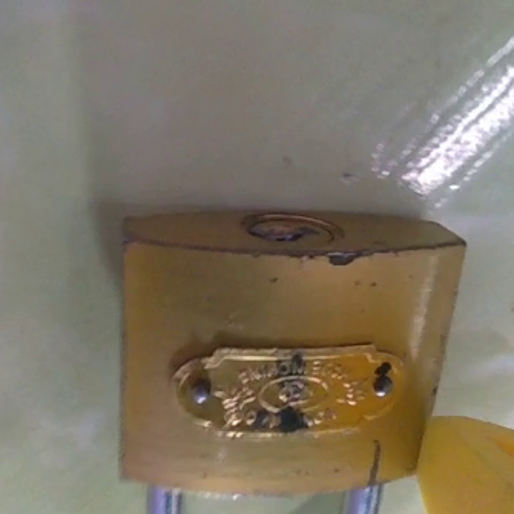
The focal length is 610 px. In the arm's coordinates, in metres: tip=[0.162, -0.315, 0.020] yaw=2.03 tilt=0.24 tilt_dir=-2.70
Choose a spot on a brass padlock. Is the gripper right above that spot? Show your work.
Brass padlock: at (290, 313)
Spot straight below the gripper: (181, 407)
Offset right in the picture ≈ 0.015 m
Offset up in the picture ≈ 0.021 m
Picture right, in the arm's axes = (cos(yaw), sin(yaw)) = (cos(2.03), sin(2.03)) = (-0.443, 0.896)
Picture up, in the arm's axes = (-sin(yaw), cos(yaw)) = (-0.896, -0.443)
Move = offset right · picture right + offset up · picture up = 0.015 · (-0.443, 0.896) + 0.021 · (-0.896, -0.443) = (-0.025, 0.004) m
New position = tip + move = (0.162, -0.315) + (-0.025, 0.004) = (0.137, -0.311) m
Length of the move = √((-0.025)² + 0.004²) = 0.025 m
Lined up (within 0.02 m)? 0.025 ≥ 0.02, so no
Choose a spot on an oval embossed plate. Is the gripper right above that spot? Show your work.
Oval embossed plate: at (290, 392)
Spot straight below the gripper: (181, 407)
Offset right in the picture ≈ 0.015 m
Offset up in the picture ≈ 0.009 m
Picture right, in the arm's axes = (cos(yaw), sin(yaw)) = (cos(2.03), sin(2.03)) = (-0.443, 0.896)
Picture up, in the arm's axes = (-sin(yaw), cos(yaw)) = (-0.896, -0.443)
Move = offset right · picture right + offset up · picture up = 0.015 · (-0.443, 0.896) + 0.009 · (-0.896, -0.443) = (-0.015, 0.009) m
New position = tip + move = (0.162, -0.315) + (-0.015, 0.009) = (0.147, -0.306) m
Length of the move = √((-0.015)² + 0.009²) = 0.017 m
Lined up (within 0.02 m)? 0.017 < 0.02, so yes
